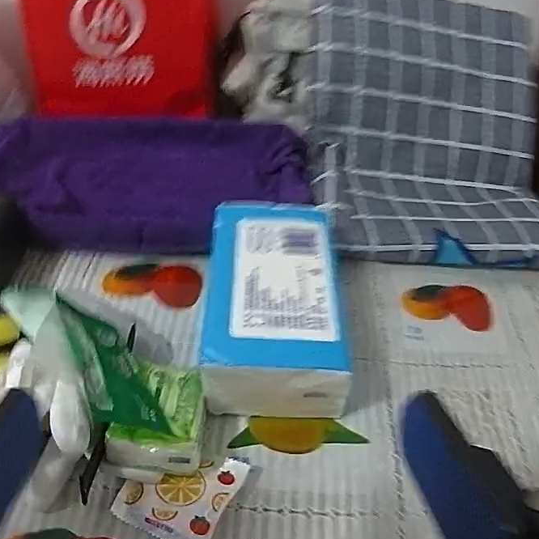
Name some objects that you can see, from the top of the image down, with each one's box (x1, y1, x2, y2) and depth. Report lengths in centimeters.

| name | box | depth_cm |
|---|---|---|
| blue white box | [199, 203, 351, 418] | 28.8 |
| green plastic packet | [55, 295, 172, 436] | 27.6 |
| green plastic packet | [106, 359, 206, 473] | 29.0 |

